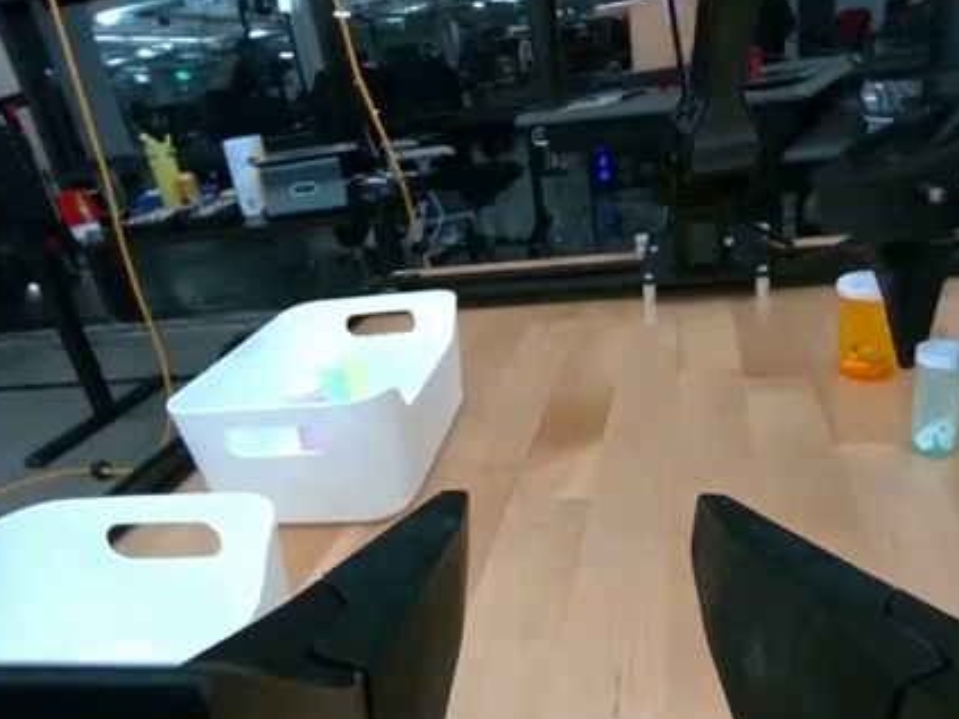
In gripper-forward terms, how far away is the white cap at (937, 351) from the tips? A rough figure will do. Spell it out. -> Twenty-nine centimetres.
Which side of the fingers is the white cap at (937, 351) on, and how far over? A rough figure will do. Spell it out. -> Right by twenty-two centimetres.
